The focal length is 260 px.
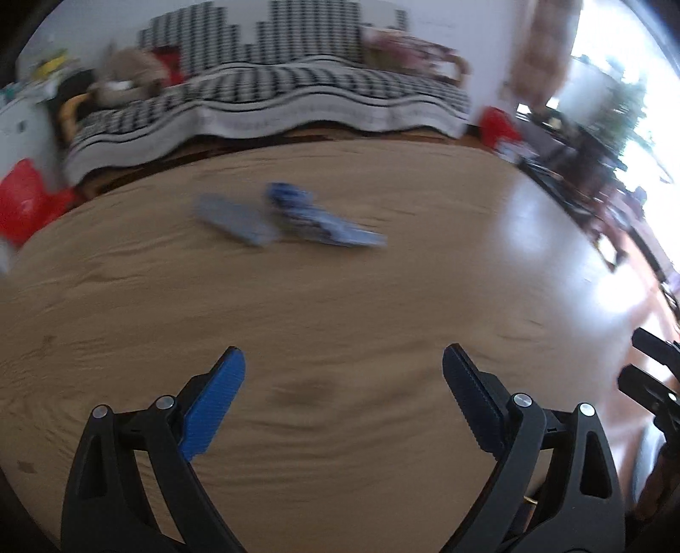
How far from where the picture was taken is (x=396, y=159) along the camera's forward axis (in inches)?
15.67

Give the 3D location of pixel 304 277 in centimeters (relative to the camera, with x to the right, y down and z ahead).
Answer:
(-3.4, 0.2, 23.9)

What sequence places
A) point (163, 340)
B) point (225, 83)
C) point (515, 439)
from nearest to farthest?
point (515, 439), point (163, 340), point (225, 83)

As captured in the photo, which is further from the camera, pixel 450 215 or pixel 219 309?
pixel 450 215

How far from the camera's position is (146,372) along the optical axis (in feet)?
0.539

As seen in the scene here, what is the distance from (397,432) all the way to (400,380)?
0.042m

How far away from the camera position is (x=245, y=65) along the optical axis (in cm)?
87.6

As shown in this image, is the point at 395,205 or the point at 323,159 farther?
the point at 323,159

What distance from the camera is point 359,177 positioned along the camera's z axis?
35.0 centimetres

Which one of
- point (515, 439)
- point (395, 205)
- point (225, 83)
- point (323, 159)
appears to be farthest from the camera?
point (225, 83)

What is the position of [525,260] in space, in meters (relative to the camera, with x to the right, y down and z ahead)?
(0.246, -0.020, 0.285)

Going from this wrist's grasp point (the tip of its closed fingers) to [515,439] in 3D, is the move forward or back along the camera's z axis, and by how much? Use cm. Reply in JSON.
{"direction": "back", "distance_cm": 8.2}

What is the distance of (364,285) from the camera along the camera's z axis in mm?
239

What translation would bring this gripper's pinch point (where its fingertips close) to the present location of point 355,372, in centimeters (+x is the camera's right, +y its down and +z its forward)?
(1.1, 3.9, 5.9)

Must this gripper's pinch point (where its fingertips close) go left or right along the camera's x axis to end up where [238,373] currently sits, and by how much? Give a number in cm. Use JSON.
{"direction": "left", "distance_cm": 4.5}

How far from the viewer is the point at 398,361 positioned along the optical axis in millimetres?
197

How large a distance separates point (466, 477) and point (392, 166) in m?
0.407

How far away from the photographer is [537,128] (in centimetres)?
167.2

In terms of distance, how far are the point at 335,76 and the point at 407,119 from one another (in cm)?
31.8

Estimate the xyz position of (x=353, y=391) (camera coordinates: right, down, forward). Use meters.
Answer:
(0.009, 0.086, 0.180)

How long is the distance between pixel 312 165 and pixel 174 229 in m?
0.213

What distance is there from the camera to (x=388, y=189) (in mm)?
339

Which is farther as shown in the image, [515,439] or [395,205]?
[395,205]

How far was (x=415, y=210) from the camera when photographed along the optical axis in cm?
31.6

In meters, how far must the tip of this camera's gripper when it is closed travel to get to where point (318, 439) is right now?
0.085

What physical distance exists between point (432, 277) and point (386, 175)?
0.186 meters

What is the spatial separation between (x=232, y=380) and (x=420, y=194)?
33.1 centimetres
